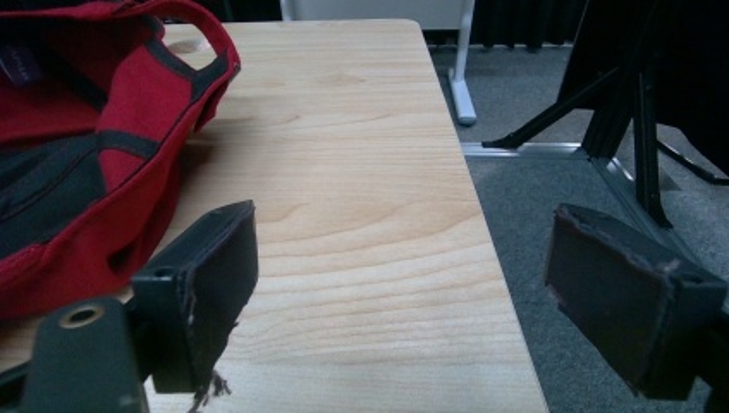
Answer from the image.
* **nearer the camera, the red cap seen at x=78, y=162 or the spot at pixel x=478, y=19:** the red cap seen at x=78, y=162
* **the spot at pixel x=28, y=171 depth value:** 21.1 centimeters
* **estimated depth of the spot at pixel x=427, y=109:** 27.1 centimeters
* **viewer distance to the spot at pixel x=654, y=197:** 102.1 centimeters
